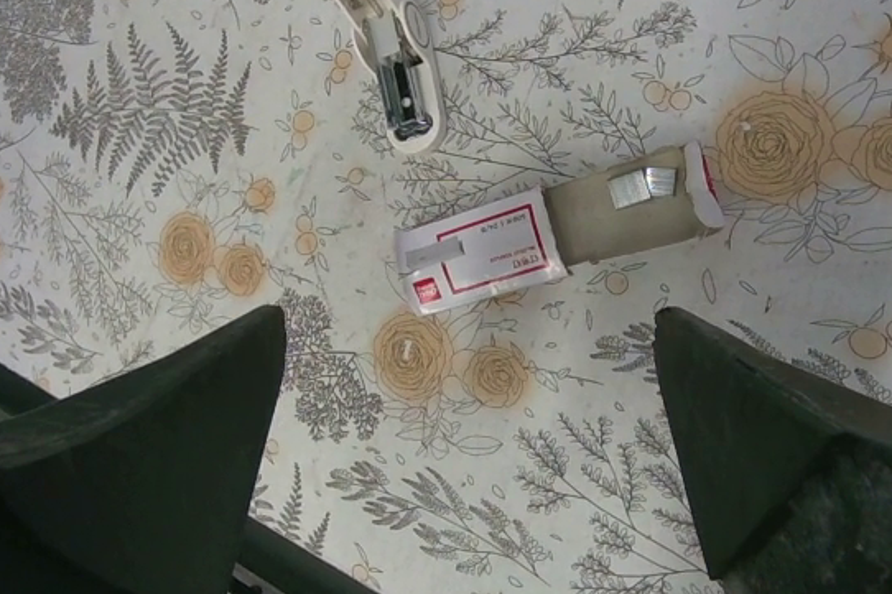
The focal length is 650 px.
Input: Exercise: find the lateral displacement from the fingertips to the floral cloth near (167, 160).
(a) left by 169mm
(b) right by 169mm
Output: (a)
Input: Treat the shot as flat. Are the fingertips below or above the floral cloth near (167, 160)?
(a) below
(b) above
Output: (a)
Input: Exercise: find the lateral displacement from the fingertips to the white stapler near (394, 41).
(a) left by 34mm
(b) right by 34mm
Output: (a)
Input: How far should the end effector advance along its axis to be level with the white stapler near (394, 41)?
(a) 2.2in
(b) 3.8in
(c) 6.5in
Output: (c)
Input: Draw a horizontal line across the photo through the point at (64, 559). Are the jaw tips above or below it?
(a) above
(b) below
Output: (a)
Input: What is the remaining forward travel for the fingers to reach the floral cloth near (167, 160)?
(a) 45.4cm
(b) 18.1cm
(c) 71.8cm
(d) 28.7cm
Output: (b)
